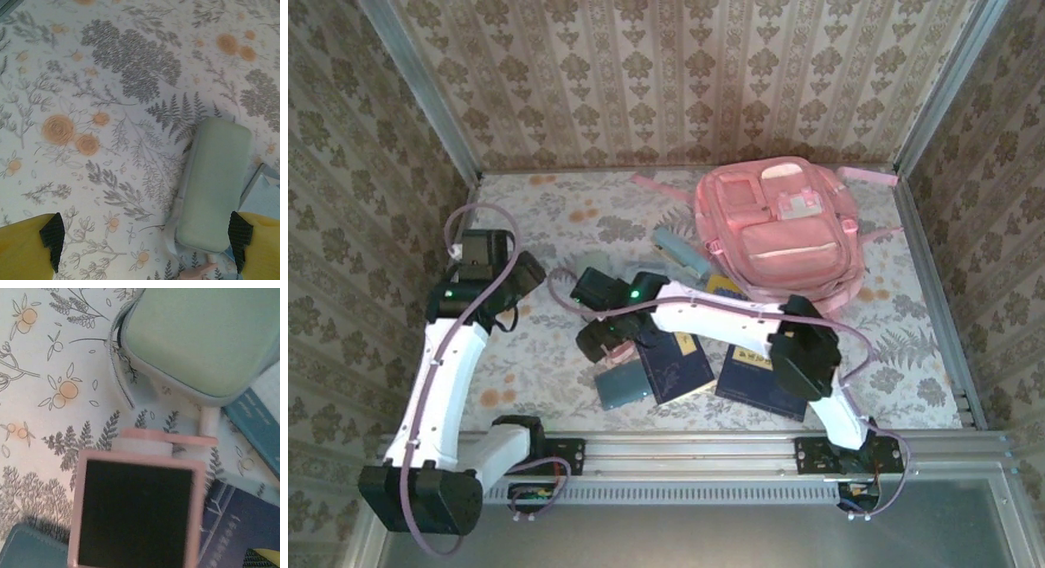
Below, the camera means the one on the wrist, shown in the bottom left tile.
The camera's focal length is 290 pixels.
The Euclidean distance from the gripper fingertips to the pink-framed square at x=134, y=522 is 1.1 inches.
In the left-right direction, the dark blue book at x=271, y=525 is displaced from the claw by 3.8 inches to the right.
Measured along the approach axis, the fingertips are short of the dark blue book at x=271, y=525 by 2.6 inches.
